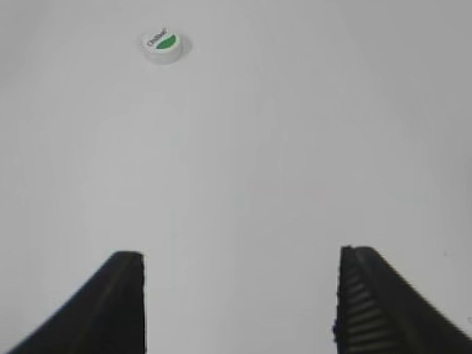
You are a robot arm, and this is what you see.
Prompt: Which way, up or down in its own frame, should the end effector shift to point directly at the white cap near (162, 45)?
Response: down

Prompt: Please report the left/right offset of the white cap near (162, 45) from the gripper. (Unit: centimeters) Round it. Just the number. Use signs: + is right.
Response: -6

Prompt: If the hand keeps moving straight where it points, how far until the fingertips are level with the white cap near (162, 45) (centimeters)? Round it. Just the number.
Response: 37

